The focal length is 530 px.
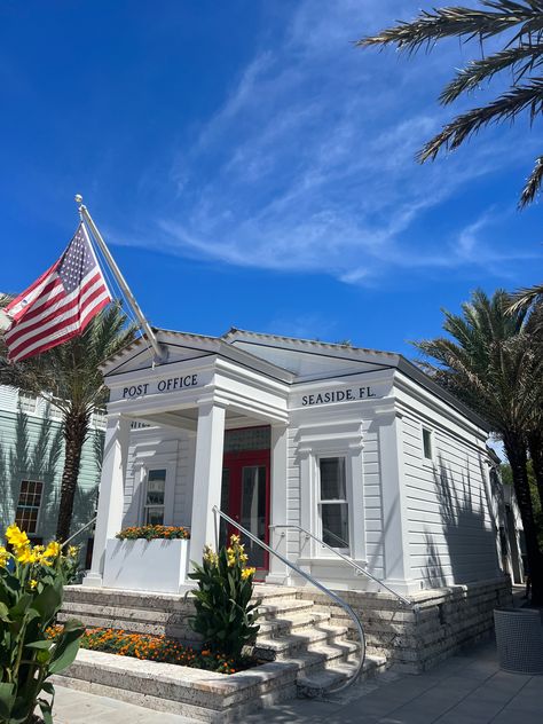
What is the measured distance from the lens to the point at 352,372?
33.2 ft

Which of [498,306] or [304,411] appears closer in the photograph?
[304,411]

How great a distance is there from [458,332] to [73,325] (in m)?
13.2

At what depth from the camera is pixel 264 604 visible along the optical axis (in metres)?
8.33

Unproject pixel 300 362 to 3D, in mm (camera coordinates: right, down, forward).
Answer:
(604, 12, 11031)

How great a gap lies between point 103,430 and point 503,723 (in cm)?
1800

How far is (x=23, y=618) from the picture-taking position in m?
3.67

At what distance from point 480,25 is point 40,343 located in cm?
820

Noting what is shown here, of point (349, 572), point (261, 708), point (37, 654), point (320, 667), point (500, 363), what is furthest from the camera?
point (500, 363)

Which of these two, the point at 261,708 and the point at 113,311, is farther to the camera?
the point at 113,311

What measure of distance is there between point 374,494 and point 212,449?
299 cm

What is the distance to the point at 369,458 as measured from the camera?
372 inches

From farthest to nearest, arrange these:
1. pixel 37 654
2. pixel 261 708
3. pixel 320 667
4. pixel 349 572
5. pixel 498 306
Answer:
pixel 498 306, pixel 349 572, pixel 320 667, pixel 261 708, pixel 37 654

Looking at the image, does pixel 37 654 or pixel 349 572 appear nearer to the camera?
pixel 37 654

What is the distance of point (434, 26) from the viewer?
23.5 feet

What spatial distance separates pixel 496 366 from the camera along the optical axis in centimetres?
1468

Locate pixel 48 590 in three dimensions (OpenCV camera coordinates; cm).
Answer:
(-159, 163, 380)

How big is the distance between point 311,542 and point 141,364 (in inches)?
180

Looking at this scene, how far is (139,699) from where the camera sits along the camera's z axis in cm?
607

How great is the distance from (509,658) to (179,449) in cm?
731

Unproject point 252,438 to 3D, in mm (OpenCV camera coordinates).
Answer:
(-402, 1621, 11352)

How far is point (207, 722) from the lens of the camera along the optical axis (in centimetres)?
550

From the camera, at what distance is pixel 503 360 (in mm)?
14406
